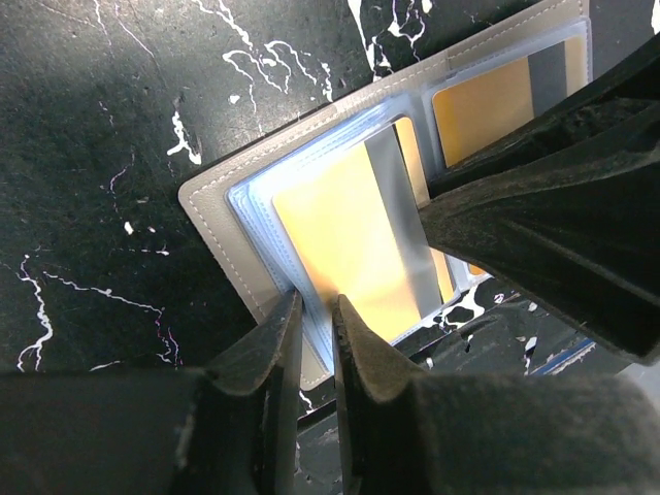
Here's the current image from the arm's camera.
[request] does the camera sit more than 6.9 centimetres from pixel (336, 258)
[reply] yes
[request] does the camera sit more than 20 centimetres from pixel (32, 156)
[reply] no
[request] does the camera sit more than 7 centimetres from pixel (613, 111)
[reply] yes
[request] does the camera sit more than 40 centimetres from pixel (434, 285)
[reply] no
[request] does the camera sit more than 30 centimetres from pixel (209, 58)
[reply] no
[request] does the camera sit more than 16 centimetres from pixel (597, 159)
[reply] no
